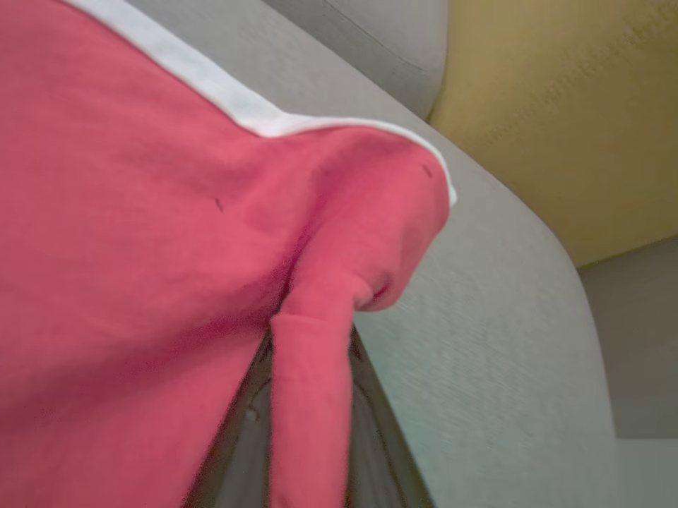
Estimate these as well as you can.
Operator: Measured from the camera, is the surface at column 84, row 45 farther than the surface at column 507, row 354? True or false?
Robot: False
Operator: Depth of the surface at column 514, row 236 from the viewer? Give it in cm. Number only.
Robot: 30
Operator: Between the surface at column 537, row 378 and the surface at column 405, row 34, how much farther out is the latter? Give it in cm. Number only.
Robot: 19
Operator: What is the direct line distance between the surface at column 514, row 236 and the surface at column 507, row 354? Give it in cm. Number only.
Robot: 12
